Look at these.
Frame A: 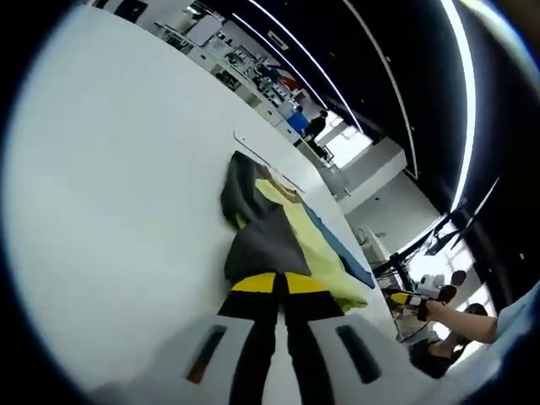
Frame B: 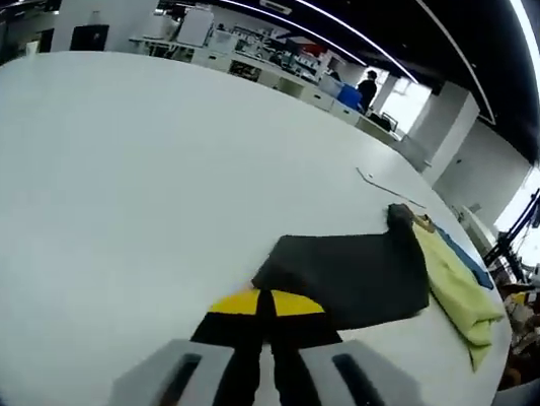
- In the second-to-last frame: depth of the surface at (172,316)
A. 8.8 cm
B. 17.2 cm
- A
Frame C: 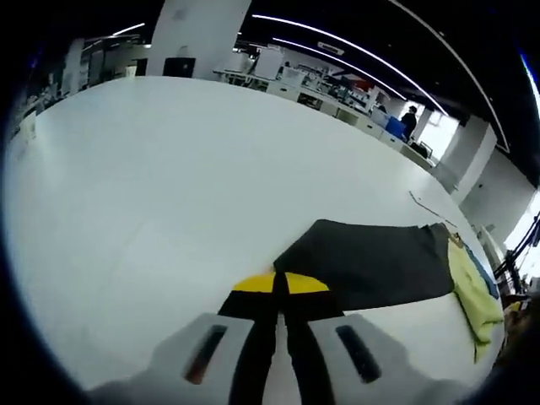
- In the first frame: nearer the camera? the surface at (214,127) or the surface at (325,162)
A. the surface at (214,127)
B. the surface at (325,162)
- A
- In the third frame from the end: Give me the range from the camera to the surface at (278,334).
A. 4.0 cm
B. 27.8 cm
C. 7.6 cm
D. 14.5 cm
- D
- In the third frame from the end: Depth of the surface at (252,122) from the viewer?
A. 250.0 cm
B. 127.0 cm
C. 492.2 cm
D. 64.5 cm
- D
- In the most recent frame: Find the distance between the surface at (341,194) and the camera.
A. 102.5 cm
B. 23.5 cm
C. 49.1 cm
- B
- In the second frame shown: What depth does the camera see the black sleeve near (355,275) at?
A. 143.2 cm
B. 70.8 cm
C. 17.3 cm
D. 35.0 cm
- C
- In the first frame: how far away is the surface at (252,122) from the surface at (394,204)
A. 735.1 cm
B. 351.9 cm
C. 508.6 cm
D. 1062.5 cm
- C
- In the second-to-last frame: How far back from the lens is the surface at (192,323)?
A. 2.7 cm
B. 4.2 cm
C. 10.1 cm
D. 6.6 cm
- C
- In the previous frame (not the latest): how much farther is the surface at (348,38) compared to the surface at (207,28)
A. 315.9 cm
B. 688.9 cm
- A
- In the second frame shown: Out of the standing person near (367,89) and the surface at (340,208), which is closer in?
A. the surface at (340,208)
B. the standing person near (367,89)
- A
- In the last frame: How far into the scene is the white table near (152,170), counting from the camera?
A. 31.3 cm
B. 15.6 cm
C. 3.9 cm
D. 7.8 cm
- B
